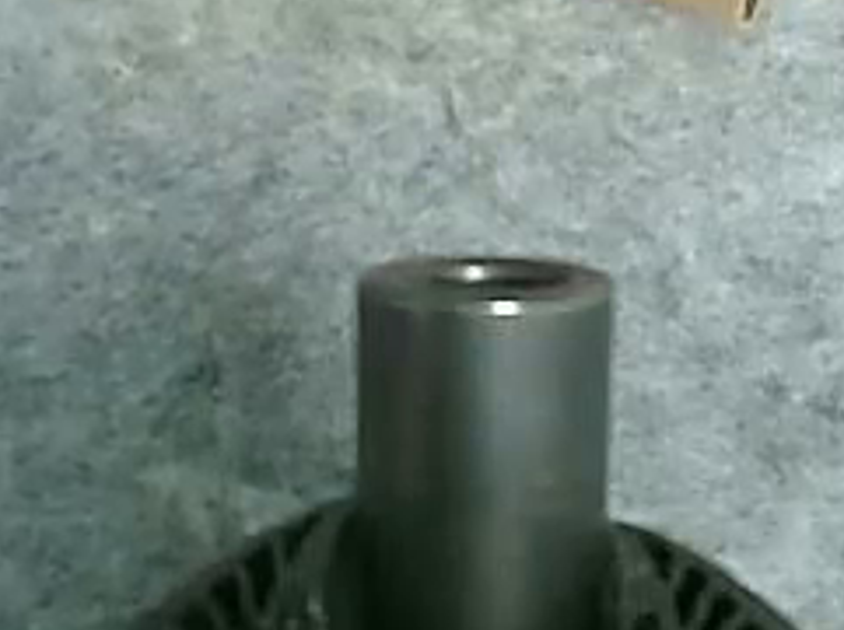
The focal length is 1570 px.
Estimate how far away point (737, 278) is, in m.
0.214
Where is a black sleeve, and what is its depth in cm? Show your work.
Pixel: (481, 505)
Edges: (361, 517), (607, 521)
Apparent span = √((607 − 361)² + (521 − 517)²) = 246 px
Real span ≈ 1.8 cm
Depth = focal length × real span / apparent span = 1570 × 1.8 / 246 = 11.5 cm
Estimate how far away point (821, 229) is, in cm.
21.9
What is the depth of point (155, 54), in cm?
23.1
